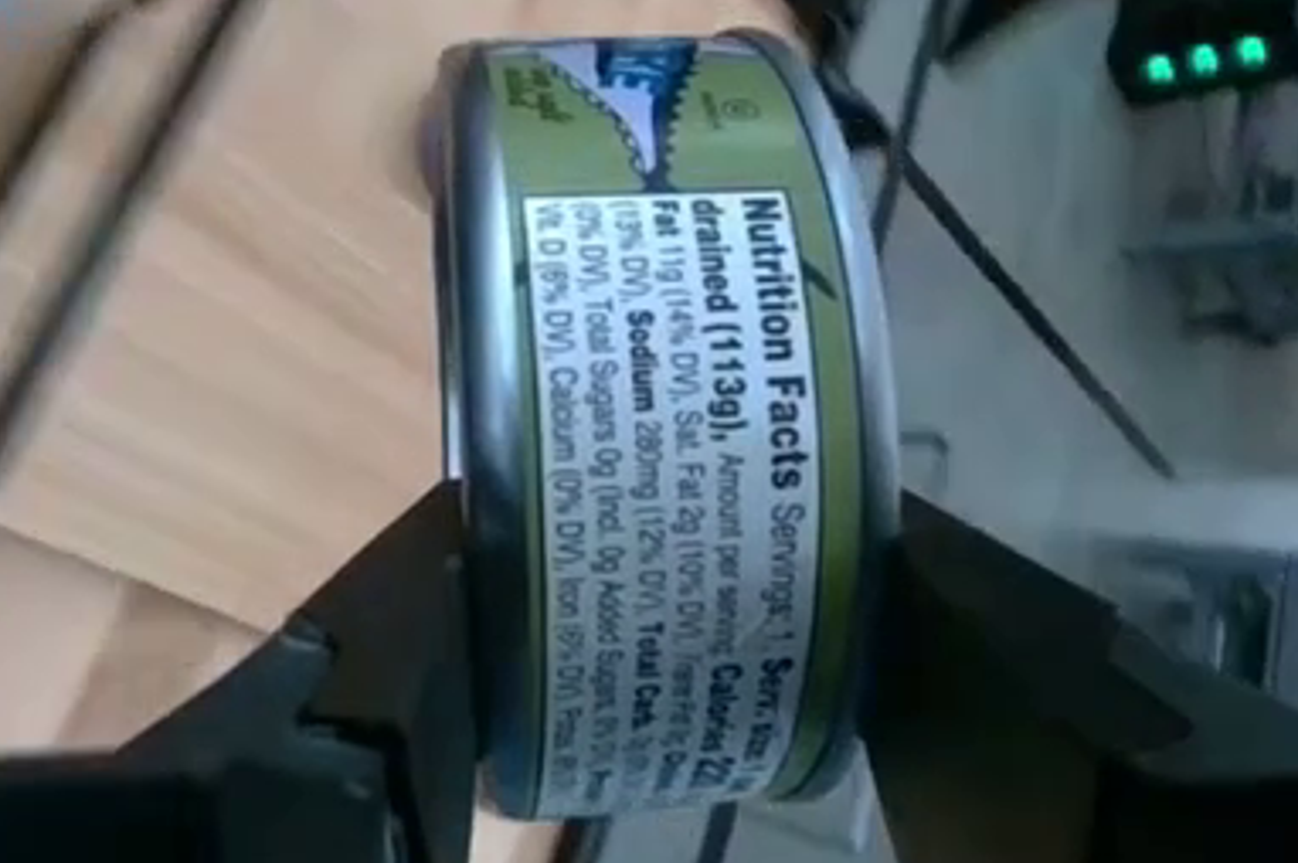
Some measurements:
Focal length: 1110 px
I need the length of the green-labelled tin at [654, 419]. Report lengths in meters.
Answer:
Approx. 0.072 meters
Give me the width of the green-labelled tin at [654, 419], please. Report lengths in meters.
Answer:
Approx. 0.036 meters
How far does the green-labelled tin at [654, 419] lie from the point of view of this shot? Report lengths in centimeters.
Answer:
Approx. 8.8 centimeters
